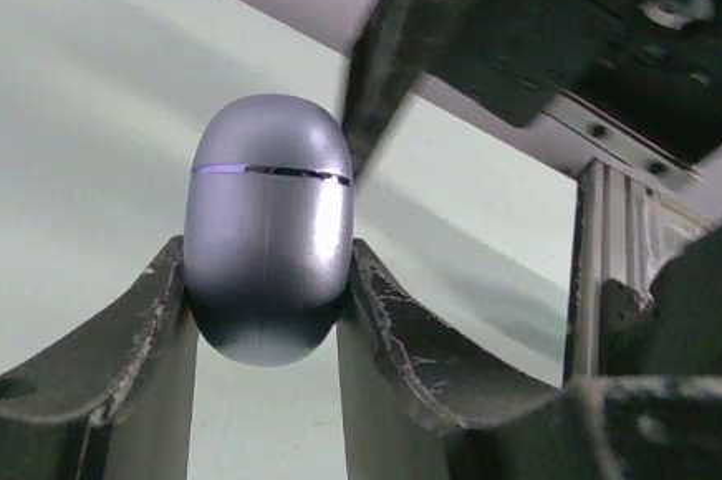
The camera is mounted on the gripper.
length of the earbud (inches): 1.7
the earbud width, estimated (inches): 1.0
the earbud z-depth (inches): 4.3
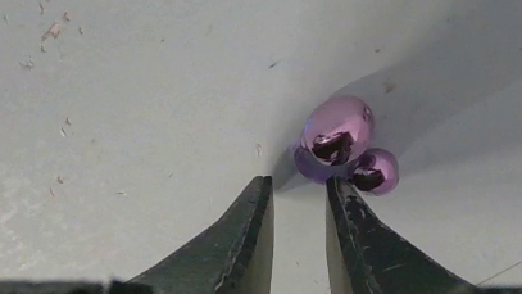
the tiny purple earbud at (373, 170) width, estimated (inches): 0.5
the tiny purple earbud at (373, 170) z-depth (inches): 5.8
